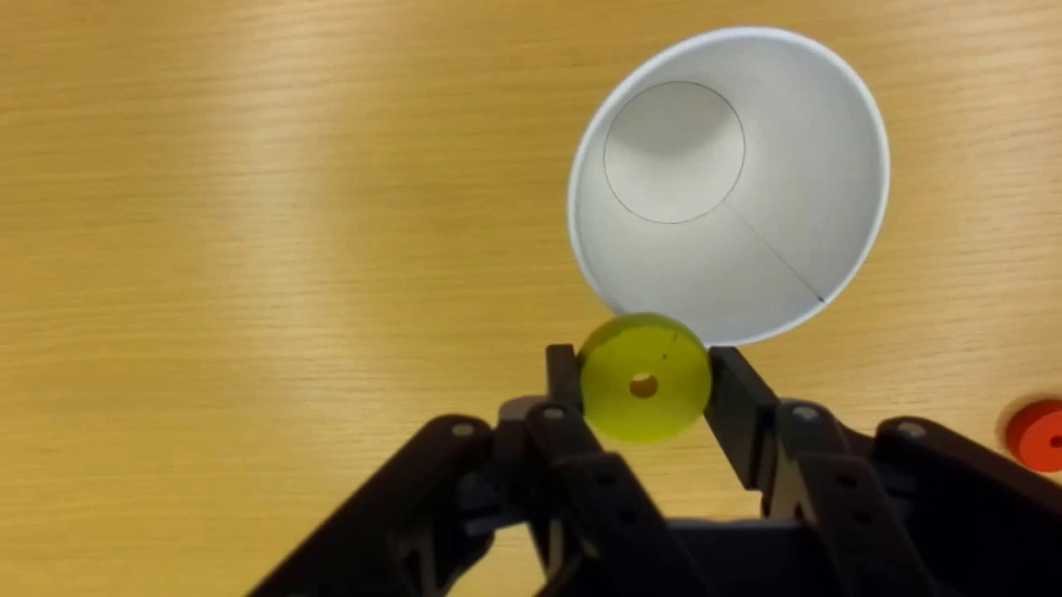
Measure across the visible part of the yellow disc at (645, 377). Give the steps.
True size: about 3.5 cm
Endpoints: (645, 313), (645, 442)
Size in the image = 442 - 313 = 129 px
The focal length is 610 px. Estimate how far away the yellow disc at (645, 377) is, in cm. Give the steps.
Distance from the camera = focal length * true size / size in the image = 610 * 3.5 / 129 = 16.6 cm
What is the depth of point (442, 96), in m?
0.271
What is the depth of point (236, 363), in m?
0.328
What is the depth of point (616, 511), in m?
0.090
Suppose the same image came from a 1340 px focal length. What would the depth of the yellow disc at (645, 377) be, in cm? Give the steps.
Distance from the camera = focal length * true size / size in the image = 1340 * 3.5 / 129 = 36.4 cm
